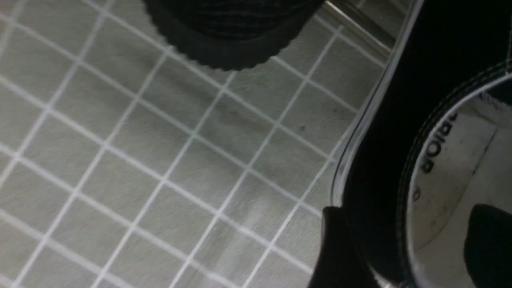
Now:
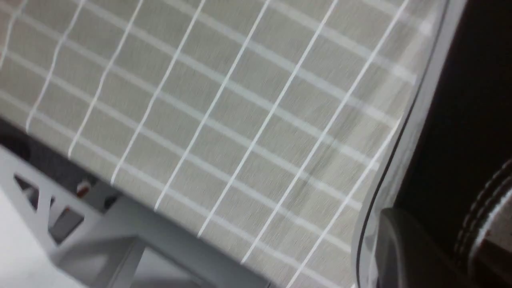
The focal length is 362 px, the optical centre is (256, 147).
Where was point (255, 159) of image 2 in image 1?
out of view
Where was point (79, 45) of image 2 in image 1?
out of view
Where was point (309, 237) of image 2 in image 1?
out of view
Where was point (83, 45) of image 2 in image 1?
out of view
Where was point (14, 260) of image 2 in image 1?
out of view
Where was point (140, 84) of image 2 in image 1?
out of view
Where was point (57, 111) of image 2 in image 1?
out of view
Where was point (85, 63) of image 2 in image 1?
out of view
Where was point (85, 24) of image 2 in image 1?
out of view
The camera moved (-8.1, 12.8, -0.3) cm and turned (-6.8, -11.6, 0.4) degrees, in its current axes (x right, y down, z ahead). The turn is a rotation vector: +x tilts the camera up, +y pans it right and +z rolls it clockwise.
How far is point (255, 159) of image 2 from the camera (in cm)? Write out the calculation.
Same point in image 1: out of view, so can't triangulate
Estimated depth ≈ 31.7 cm
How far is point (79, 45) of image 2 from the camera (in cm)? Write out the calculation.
Same point in image 1: out of view, so can't triangulate
Estimated depth ≈ 31.9 cm
